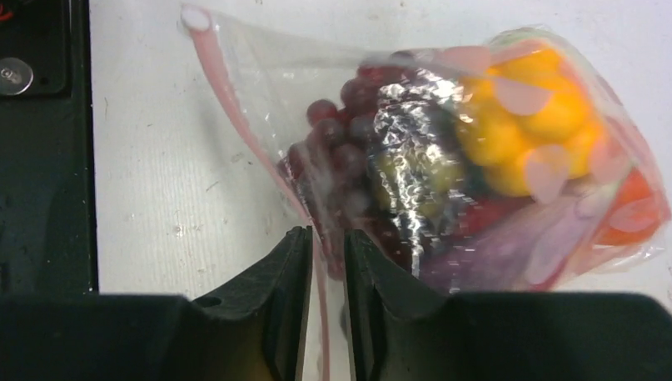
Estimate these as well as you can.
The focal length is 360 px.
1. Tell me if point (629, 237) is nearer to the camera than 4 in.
No.
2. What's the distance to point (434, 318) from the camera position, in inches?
1.6 in.
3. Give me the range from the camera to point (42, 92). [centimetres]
27.3 cm.
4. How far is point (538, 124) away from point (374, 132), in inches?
3.0 in.
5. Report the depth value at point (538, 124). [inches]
6.6 in.
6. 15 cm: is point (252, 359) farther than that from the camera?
No.
